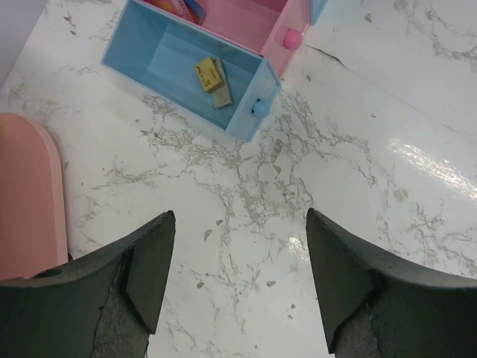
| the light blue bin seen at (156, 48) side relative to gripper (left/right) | left |
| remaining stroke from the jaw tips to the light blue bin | 27.9 cm |
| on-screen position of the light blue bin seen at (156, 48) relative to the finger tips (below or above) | above |
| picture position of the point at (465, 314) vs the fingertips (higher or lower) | lower |
